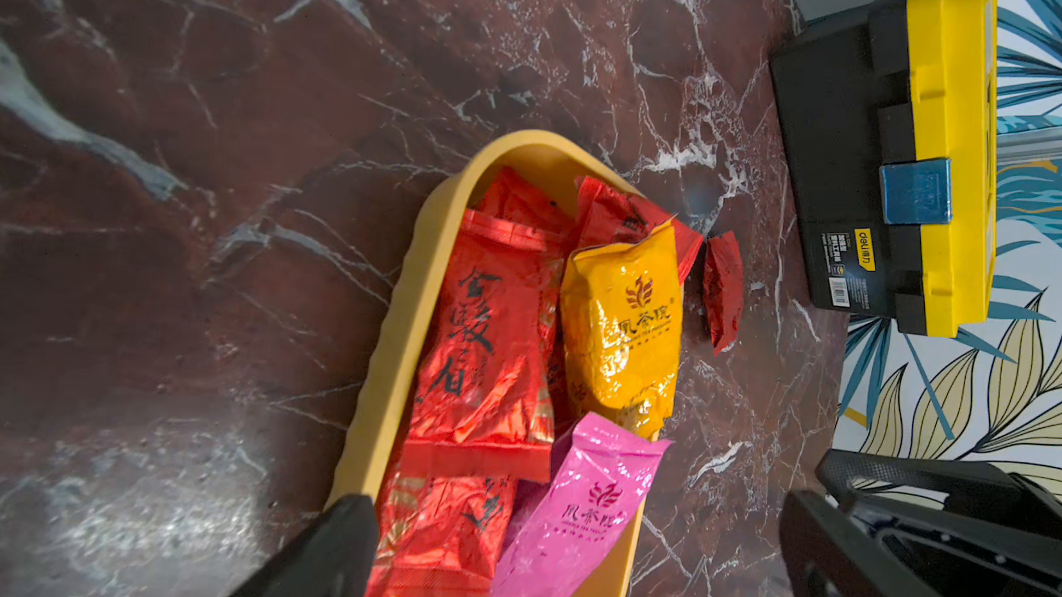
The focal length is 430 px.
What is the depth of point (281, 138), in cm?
18.1
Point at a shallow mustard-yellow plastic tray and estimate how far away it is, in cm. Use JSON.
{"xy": [550, 161], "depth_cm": 20.8}
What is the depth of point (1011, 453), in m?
0.601
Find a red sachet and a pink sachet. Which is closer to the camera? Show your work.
Red sachet: at (726, 274), depth ≈ 39.3 cm
Pink sachet: at (572, 517), depth ≈ 18.7 cm
Comparison: 18.7 < 39.3
Closer: pink sachet
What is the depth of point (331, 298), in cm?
19.5
